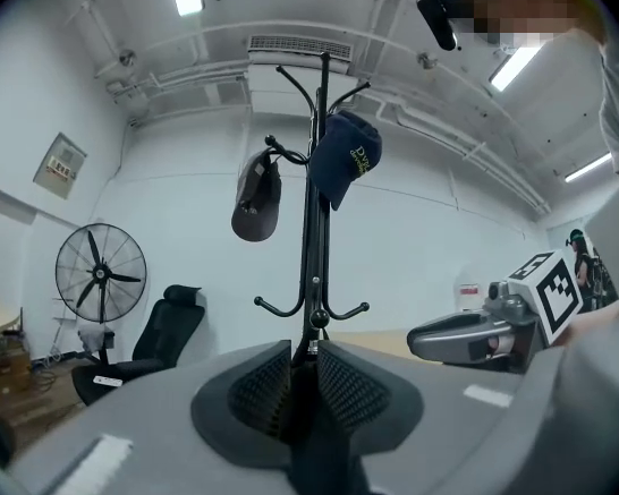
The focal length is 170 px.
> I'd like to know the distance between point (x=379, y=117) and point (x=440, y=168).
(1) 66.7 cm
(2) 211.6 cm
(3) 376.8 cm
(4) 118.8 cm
(4) 118.8 cm
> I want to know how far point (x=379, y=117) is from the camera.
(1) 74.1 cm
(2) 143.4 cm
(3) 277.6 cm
(2) 143.4 cm
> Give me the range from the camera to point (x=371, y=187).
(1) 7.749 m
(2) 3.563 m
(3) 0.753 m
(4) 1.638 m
(4) 1.638 m
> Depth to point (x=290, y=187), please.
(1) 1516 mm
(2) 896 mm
(1) 1516 mm
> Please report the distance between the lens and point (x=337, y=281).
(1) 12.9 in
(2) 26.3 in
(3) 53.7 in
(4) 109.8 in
(3) 53.7 in
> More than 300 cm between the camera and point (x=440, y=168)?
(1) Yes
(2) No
(2) No
